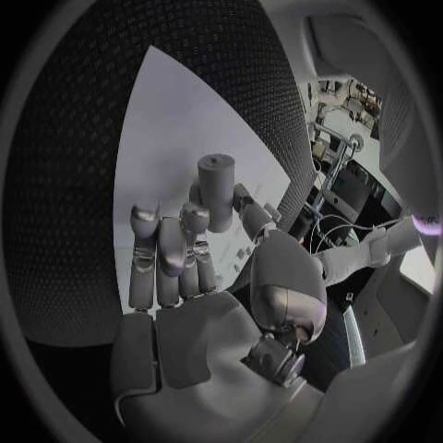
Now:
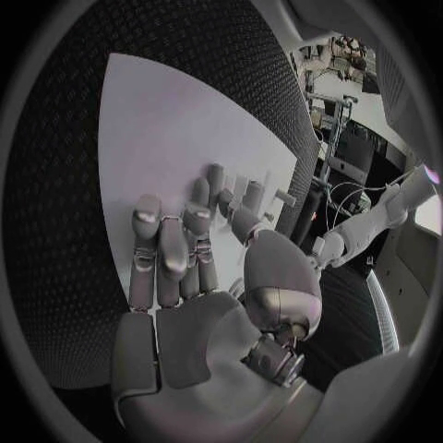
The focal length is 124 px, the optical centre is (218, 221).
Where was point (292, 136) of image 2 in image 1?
[289, 159]
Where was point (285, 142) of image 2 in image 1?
[282, 163]
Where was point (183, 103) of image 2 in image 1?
[198, 109]
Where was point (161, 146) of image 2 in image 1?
[174, 139]
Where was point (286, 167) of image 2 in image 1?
[279, 186]
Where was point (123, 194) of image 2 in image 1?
[134, 169]
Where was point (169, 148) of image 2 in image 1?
[180, 142]
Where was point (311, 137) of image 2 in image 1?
[308, 164]
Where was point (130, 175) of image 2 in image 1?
[144, 155]
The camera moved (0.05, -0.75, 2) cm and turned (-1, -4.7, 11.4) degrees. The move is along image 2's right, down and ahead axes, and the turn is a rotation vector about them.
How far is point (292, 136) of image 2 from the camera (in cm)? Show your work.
In image 1: (289, 159)
Lens distortion: too large to triangulate
Depth by eye: about 23.3 cm
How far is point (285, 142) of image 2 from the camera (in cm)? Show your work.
In image 1: (282, 163)
Lens distortion: too large to triangulate
Depth by eye: about 22.3 cm
